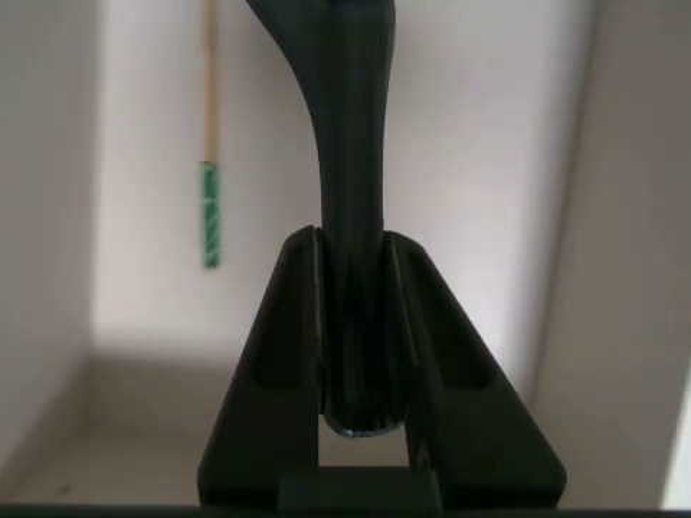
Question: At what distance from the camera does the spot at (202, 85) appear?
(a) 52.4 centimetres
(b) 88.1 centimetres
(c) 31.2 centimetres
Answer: (c)

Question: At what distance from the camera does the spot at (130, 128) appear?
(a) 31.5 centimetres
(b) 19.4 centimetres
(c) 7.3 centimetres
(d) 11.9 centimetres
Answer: (a)

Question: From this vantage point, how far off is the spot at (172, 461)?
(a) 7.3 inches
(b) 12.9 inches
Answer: (b)

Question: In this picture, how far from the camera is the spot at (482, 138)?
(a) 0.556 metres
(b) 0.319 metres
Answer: (b)

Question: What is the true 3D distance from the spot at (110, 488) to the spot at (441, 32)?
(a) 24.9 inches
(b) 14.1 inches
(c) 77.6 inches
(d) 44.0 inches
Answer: (b)

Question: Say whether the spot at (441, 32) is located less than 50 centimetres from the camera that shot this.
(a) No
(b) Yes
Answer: (b)

